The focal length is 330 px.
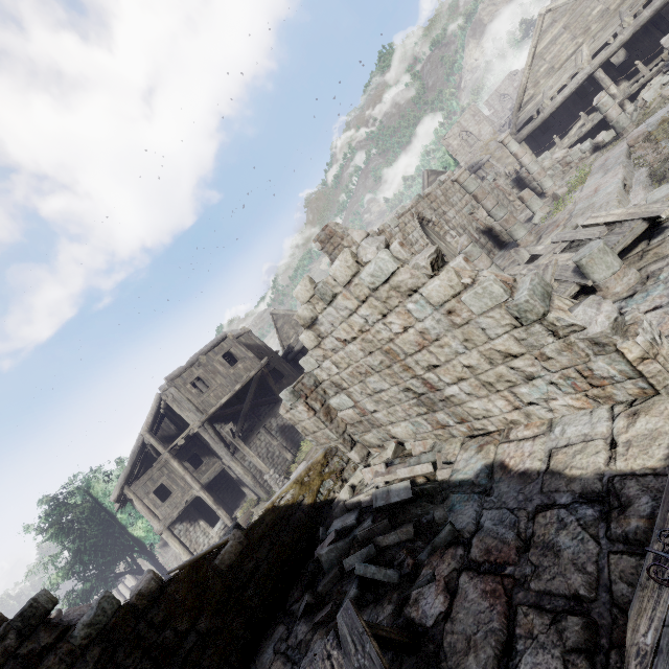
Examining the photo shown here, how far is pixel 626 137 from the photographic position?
44.3 feet

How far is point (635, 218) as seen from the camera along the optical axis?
666cm

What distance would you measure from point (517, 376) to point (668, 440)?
171cm

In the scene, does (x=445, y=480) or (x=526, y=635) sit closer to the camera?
(x=526, y=635)

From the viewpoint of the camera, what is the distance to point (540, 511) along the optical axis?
399 cm

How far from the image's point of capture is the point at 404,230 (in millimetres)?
14062

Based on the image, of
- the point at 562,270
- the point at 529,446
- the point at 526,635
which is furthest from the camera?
the point at 562,270

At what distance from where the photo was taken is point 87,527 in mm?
25812

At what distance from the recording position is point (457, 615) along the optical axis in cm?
382

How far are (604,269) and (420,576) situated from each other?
615 centimetres

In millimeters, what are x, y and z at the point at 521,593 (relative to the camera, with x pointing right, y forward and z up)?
(1932, 3463, -2678)

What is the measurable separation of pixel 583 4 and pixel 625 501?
86.5ft

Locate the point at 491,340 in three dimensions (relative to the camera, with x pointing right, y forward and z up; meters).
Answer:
(2.27, 4.83, -0.08)

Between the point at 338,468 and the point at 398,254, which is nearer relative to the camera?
the point at 398,254

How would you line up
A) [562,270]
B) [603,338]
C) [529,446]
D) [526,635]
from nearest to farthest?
[526,635] → [603,338] → [529,446] → [562,270]

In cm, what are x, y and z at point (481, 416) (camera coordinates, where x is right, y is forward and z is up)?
(256, 582, -143)

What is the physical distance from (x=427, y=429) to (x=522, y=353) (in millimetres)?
2858

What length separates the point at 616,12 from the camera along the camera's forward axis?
689 inches

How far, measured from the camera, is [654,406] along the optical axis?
3889 millimetres

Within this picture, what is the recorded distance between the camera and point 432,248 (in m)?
4.77

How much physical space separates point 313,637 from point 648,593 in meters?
4.82

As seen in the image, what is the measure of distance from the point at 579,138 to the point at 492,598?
2441 centimetres

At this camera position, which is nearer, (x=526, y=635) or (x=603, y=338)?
(x=526, y=635)
